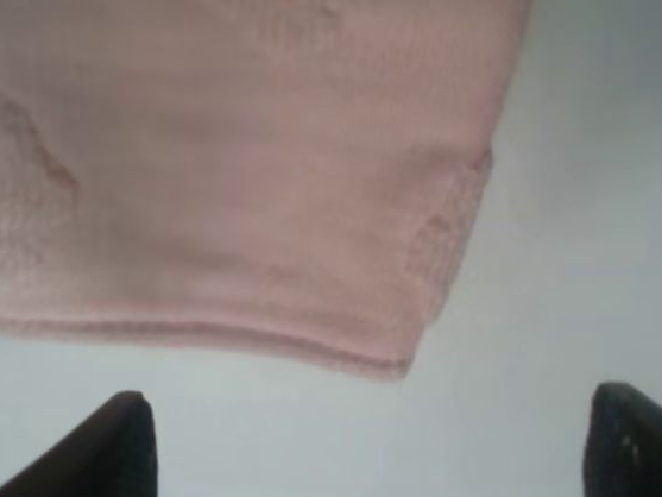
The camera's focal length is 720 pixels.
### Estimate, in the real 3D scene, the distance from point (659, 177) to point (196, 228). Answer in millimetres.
84 mm

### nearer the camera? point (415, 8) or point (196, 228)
point (415, 8)

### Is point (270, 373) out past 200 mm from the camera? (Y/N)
N

